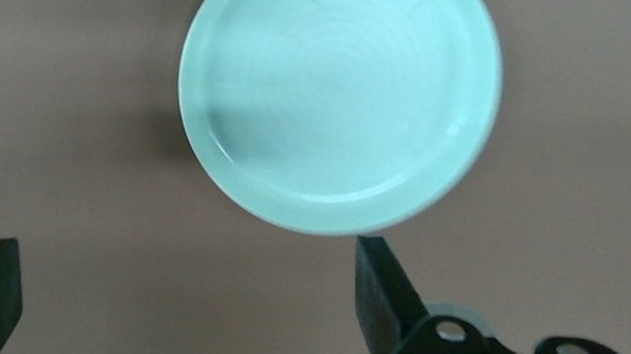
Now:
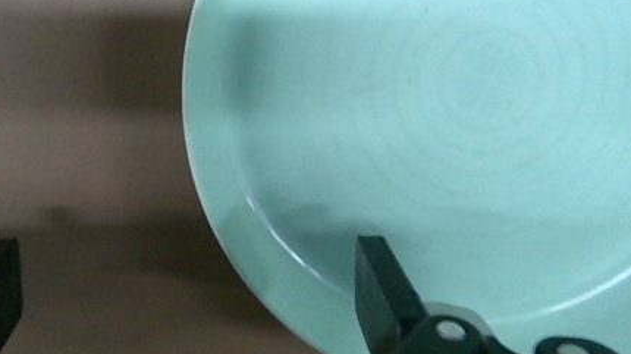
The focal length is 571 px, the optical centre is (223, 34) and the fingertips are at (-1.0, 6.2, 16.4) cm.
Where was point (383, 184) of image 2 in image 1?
[278, 127]
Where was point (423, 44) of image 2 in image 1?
[299, 62]
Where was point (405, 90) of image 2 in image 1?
[290, 83]
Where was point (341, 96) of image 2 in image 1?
[258, 86]
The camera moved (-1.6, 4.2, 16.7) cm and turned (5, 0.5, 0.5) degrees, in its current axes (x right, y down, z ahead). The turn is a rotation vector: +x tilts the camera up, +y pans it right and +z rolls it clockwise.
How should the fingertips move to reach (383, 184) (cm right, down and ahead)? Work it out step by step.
In image 1: (278, 127)
Lens distortion: small
Corrected for the turn = (278, 127) rotated by (-5, -0.5, -0.5) degrees = (275, 178)
Parallax in x = 275 − 383 = -108 px
Pixels from centre = 275 − 223 = 52 px
Depth = (focal length × move right − pixels from centre × move ahead) / parallax = (571 × (-1.6) − 52 × 16.7) / (-108) = (-913.6 − 868.4) / (-108) = -1782 / (-108) = 16.5 cm
Right of the camera = (x − centre x) × depth / focal length = (383 − 223) × 16.5 / 571 = 4.6 cm
Down from the camera = (y − centre y) × depth / focal length = (184 − 34) × 16.5 / 571 = 4.3 cm
Offset = (right, down, depth) − fingertips = (4.6, 4.3, 16.5) − (-1.0, 6.2, 16.4) = (5.6, -1.9, 0.1) cm
Between the fingers? no
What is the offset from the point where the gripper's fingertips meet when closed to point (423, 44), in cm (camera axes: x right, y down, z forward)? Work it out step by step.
In image 1: (299, 62)
Lens distortion: small
Corrected for the turn = (299, 62) rotated by (-5, -0.5, -0.5) degrees = (295, 112)
Parallax in x = 295 − 423 = -128 px
Pixels from centre = 295 − 223 = 72 px
Depth = (focal length × move right − pixels from centre × move ahead) / parallax = (571 × (-1.6) − 72 × 16.7) / (-128) = (-913.6 − 1202.4) / (-128) = -2116 / (-128) = 16.5 cm
Right of the camera = (x − centre x) × depth / focal length = (423 − 223) × 16.5 / 571 = 5.8 cm
Down from the camera = (y − centre y) × depth / focal length = (44 − 34) × 16.5 / 571 = 0.3 cm
Offset = (right, down, depth) − fingertips = (5.8, 0.3, 16.5) − (-1.0, 6.2, 16.4) = (6.8, -5.9, 0.1) cm
Between the fingers? no
